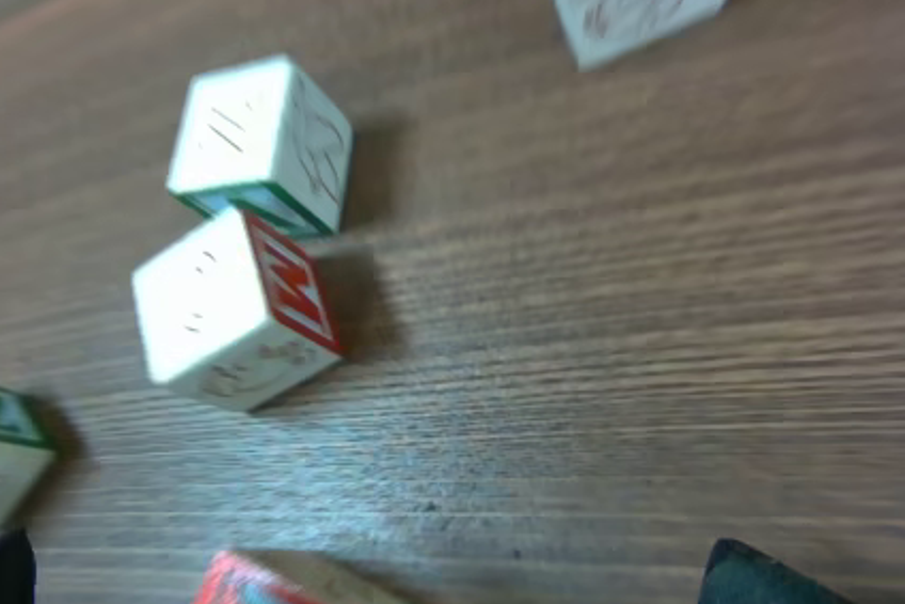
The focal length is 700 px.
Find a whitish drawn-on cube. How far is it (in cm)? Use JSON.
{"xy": [267, 137], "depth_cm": 15.1}
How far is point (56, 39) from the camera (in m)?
0.268
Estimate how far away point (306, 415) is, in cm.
16.0
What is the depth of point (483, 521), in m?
0.133
